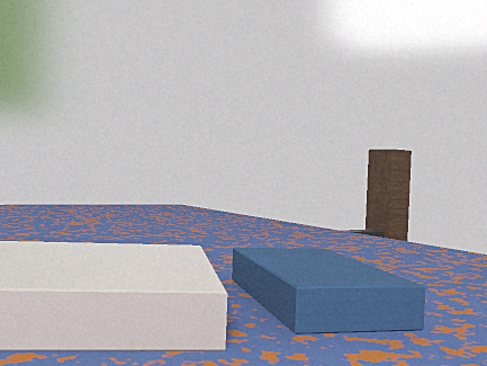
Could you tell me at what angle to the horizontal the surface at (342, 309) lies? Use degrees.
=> roughly 90 degrees
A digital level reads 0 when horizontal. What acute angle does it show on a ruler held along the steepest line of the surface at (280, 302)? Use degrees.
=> roughly 90 degrees
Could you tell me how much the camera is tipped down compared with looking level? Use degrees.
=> roughly 1 degree
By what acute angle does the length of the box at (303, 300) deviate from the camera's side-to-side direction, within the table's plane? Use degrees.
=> roughly 75 degrees
